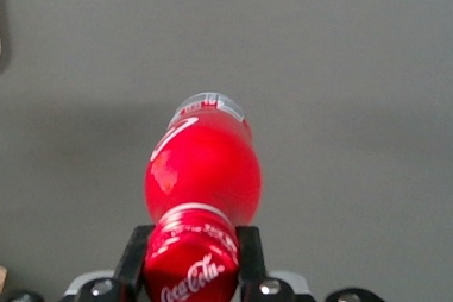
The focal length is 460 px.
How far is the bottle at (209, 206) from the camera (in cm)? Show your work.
Physical size: about 4.4 cm
Edge pixels: (146, 206), (258, 206)
Apparent size = 258 - 146 = 112 px
Depth = focal length * physical size / apparent size = 460 * 4.4 / 112 = 18.1 cm
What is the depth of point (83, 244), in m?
0.56
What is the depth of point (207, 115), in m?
0.20
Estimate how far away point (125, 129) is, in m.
0.53
